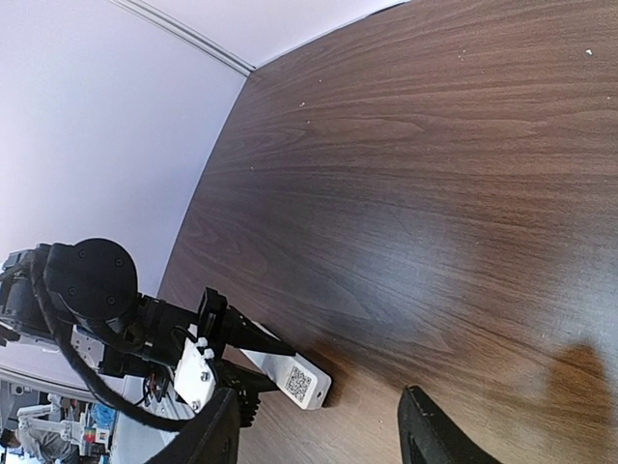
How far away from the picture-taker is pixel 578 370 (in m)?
0.140

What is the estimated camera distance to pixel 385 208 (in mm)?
305

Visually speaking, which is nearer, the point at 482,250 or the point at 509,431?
the point at 509,431

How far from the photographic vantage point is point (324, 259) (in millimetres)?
343

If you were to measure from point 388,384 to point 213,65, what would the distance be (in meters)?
0.864

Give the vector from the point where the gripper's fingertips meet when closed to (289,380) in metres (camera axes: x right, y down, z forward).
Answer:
(-0.025, 0.088, 0.196)

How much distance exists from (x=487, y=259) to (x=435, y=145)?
0.121 metres

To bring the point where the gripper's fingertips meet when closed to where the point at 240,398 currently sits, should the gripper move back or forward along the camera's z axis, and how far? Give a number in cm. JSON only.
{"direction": "forward", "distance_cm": 9.8}

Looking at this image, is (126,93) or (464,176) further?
(126,93)

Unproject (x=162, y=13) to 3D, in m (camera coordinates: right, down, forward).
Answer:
(-0.395, -0.567, 0.664)

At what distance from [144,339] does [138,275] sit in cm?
58.7

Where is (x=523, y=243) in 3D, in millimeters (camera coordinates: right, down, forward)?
(147, 9, 197)

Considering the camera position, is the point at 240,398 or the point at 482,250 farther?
the point at 482,250

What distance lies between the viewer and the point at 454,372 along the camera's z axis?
0.203 m

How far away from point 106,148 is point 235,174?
0.363 meters

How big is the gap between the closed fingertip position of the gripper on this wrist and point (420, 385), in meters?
0.160

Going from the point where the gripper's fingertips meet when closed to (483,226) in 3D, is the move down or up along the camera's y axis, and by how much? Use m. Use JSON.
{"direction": "up", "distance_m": 0.057}

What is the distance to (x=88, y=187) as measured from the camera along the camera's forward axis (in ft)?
2.117

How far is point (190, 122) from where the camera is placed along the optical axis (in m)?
0.776

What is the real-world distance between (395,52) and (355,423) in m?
0.421

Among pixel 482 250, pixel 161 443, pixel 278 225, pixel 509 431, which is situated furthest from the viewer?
pixel 161 443

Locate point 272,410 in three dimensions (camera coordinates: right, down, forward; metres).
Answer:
(-0.045, 0.197, 0.320)

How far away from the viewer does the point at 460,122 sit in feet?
0.885

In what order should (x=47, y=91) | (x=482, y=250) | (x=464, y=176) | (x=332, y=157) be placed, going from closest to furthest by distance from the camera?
(x=482, y=250) < (x=464, y=176) < (x=332, y=157) < (x=47, y=91)

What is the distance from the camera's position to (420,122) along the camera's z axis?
0.307 m

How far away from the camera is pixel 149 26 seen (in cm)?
67.1

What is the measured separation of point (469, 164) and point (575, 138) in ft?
0.307
